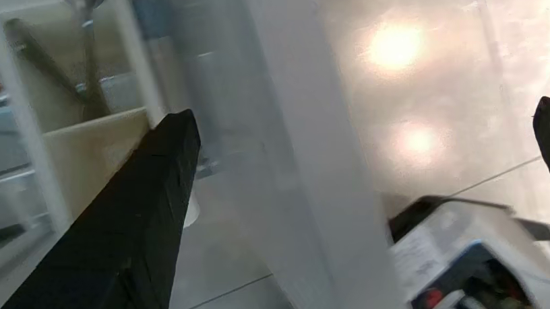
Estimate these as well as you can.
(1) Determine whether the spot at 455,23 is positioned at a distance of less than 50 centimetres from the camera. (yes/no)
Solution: No
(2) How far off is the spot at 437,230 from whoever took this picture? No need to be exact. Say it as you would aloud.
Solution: Seventy-one centimetres
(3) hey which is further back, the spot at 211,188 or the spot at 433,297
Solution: The spot at 211,188
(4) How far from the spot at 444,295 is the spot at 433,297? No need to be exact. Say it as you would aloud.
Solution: Two centimetres
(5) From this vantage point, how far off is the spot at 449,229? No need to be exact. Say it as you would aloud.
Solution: Seventy-one centimetres
